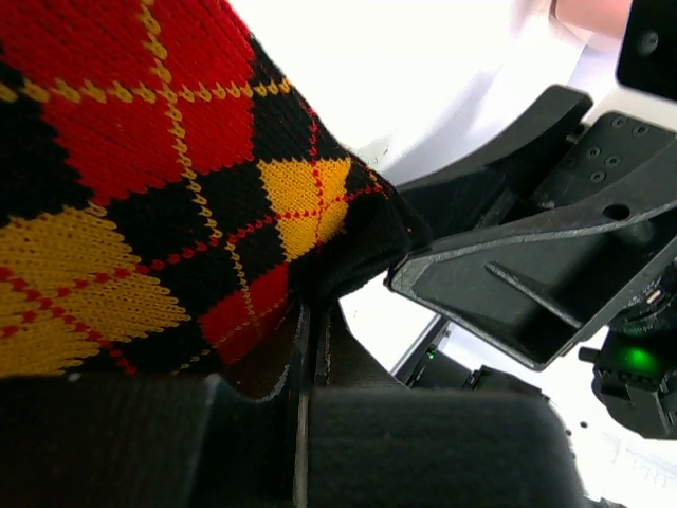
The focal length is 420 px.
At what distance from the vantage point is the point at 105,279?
74 mm

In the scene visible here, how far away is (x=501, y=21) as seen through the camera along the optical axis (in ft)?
0.67

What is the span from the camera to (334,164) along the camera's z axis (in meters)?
0.11

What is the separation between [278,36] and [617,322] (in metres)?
0.23

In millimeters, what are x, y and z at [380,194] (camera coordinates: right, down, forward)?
(14, -20, 135)

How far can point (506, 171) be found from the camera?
17.8cm

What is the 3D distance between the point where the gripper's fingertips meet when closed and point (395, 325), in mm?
201

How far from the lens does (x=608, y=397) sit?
257 millimetres

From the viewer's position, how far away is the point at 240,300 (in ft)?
0.36

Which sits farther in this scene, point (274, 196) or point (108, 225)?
point (274, 196)

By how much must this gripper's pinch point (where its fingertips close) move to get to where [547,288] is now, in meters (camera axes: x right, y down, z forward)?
(0.085, -0.006, 0.005)

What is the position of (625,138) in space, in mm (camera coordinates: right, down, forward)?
(119, -49, 169)

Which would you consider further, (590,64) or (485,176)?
(590,64)

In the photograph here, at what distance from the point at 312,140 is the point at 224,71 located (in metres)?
0.03

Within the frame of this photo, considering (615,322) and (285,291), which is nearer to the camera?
(285,291)

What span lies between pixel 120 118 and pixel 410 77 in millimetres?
117

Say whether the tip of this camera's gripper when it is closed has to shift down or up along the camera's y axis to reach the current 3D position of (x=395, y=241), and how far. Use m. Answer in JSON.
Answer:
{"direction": "up", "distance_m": 0.022}

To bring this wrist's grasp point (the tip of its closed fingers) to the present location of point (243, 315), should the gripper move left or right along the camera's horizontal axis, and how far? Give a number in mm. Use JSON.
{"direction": "left", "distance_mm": 20}

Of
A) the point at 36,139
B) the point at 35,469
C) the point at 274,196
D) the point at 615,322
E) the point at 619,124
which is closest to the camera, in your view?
the point at 35,469

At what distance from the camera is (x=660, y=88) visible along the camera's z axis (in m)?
0.18

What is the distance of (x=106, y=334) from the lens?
80 mm

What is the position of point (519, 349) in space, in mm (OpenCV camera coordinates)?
(70, 36, 158)

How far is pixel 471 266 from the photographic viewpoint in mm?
137

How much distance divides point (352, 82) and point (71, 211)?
0.09 m

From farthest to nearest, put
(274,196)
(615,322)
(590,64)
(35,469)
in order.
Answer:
(590,64) > (615,322) > (274,196) > (35,469)

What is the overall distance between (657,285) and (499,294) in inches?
3.78

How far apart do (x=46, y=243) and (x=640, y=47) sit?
225mm
